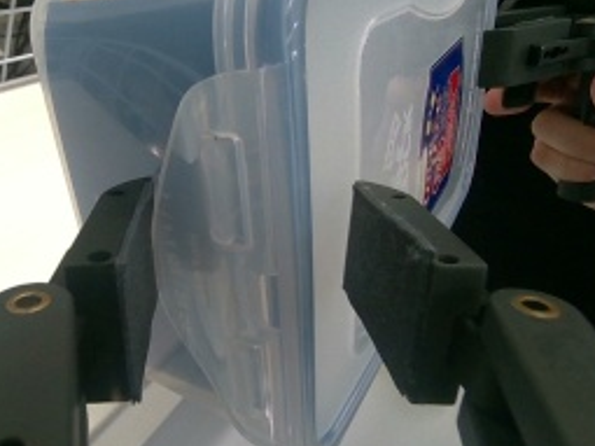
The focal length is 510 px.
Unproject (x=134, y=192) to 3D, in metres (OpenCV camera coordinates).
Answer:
(-0.035, -0.007, 0.106)

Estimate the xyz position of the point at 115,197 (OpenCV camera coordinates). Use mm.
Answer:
(-39, -5, 103)

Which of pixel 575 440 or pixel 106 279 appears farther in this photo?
pixel 106 279

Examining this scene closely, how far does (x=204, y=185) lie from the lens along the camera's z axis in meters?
0.12

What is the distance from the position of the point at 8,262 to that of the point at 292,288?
1.106 ft

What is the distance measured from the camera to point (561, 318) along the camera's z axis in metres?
0.08

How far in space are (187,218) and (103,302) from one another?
0.05 metres

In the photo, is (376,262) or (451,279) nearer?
(451,279)

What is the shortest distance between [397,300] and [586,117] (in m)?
0.24

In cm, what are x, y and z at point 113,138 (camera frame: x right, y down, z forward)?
(-5.1, -2.3, 13.5)

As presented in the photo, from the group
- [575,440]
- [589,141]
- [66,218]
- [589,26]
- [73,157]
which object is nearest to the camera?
[575,440]

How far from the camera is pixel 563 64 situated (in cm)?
23.1

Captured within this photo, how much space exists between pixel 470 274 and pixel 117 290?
5.6cm

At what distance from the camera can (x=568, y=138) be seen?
0.963ft

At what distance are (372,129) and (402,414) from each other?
0.38 meters

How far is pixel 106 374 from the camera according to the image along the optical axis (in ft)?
0.27

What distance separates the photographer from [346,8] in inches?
4.77

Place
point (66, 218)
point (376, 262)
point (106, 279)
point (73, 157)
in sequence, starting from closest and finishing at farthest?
1. point (106, 279)
2. point (376, 262)
3. point (73, 157)
4. point (66, 218)

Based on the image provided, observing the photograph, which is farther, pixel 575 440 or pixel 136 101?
pixel 136 101

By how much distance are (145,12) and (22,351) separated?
0.08 meters

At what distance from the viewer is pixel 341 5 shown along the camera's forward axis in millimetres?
118

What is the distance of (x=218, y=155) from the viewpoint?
10.9 centimetres

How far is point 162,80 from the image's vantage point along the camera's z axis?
0.12 meters
